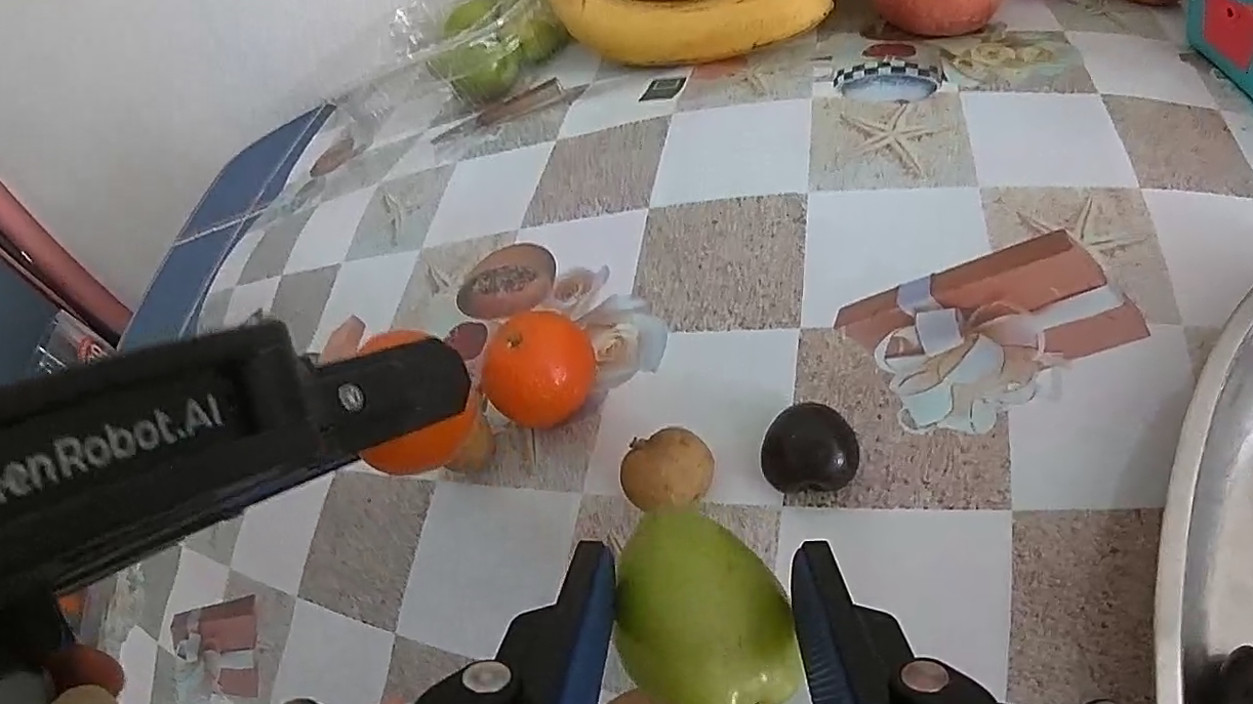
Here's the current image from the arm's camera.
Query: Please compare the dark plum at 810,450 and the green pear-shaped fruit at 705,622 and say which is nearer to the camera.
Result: the green pear-shaped fruit
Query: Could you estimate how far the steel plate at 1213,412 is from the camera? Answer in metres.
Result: 0.118 metres
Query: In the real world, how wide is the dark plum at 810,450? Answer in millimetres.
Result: 27 millimetres
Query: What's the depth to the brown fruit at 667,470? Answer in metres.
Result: 0.173 metres
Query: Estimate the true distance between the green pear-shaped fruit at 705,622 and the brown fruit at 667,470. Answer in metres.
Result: 0.067 metres
